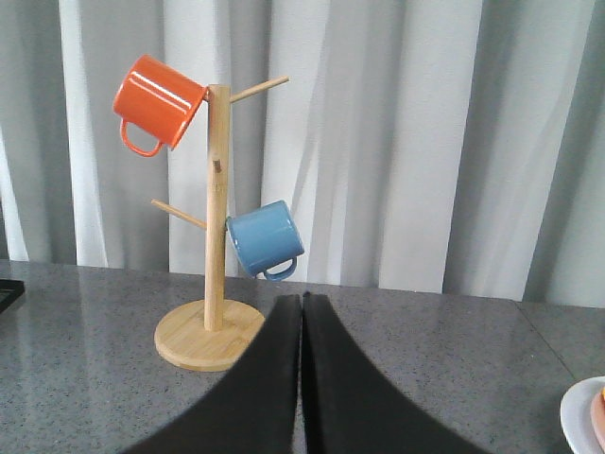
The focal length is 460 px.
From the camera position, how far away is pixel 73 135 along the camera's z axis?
0.625 metres

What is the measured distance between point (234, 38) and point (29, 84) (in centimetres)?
28.4

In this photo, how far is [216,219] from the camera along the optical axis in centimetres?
50.6

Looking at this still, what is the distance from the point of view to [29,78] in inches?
24.45

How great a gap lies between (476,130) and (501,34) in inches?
4.74

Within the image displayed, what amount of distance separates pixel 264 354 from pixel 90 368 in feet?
1.564

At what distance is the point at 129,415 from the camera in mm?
433

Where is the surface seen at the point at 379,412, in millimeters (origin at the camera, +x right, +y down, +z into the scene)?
(11, 28, 66)

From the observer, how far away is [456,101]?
592mm

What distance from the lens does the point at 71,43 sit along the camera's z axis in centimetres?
58.1

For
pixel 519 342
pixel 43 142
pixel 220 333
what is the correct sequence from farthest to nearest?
pixel 43 142 > pixel 519 342 > pixel 220 333

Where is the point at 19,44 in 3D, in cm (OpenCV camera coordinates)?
(-35.7, -21.8, 59.9)

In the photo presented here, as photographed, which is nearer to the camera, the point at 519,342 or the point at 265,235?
the point at 265,235

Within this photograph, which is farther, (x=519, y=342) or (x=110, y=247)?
(x=110, y=247)

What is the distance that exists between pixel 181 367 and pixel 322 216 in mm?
281

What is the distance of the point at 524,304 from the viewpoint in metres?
0.695

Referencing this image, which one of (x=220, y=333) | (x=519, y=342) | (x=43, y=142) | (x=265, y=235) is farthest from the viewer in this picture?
(x=43, y=142)

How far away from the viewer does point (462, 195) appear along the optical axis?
66.8 cm

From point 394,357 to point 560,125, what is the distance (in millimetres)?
362

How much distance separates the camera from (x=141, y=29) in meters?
0.612

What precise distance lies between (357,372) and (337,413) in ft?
0.045

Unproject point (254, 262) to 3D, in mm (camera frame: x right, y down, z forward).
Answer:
(-48, 50, 498)

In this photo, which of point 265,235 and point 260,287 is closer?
point 265,235
